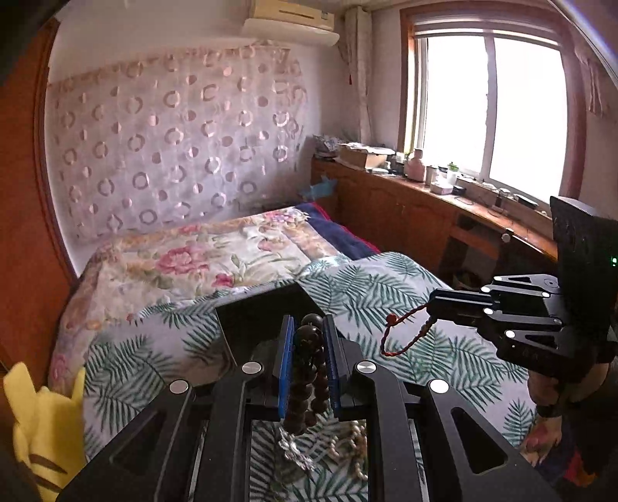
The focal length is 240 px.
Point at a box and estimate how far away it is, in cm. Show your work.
Pixel: (255, 312)
Edges: (225, 338), (305, 292)
Apparent size = √((305 - 225)² + (338 - 292)²) = 92 px
Physical size ≈ 13.1 cm
Depth = focal length × physical size / apparent size = 240 × 13.1 / 92 = 34.2 cm
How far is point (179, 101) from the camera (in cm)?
132.9
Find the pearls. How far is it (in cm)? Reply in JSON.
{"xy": [355, 444], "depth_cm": 19.0}
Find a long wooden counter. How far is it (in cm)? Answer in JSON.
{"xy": [443, 216], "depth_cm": 121.5}
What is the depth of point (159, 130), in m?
1.36
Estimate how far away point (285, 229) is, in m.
1.30
